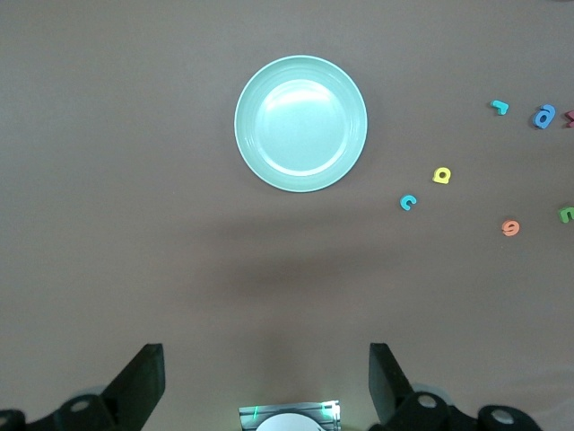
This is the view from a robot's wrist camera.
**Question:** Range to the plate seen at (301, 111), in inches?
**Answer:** 20.8 in

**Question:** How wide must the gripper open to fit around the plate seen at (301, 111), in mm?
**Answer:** 194 mm

